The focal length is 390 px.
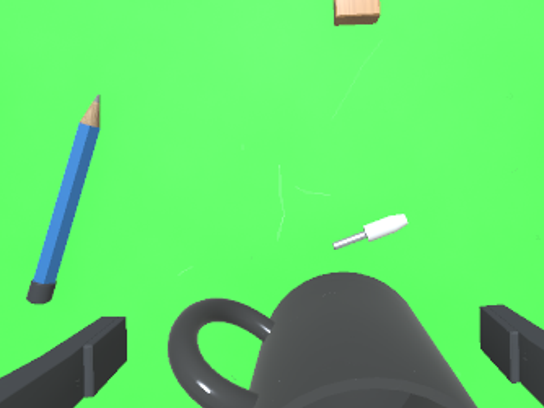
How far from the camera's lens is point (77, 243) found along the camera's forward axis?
0.221m

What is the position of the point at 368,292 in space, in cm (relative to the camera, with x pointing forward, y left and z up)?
(17.8, -4.4, -3.9)

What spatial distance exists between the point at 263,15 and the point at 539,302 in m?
0.210

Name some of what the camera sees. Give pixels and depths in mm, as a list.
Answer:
- plug (375, 230): 196 mm
- mug (333, 356): 125 mm
- pencil (65, 206): 209 mm

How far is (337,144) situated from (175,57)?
0.096m

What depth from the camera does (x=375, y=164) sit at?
201 mm

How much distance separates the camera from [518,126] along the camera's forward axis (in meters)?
0.191

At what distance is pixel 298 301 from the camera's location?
0.188 m

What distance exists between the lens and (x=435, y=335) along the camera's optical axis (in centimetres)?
20.8

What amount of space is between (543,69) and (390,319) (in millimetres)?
153

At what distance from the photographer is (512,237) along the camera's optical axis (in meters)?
0.198

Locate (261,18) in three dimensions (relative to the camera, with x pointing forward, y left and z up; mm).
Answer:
(199, 6, 96)

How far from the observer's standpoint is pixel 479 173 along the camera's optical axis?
7.72 inches

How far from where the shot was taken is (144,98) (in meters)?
0.209
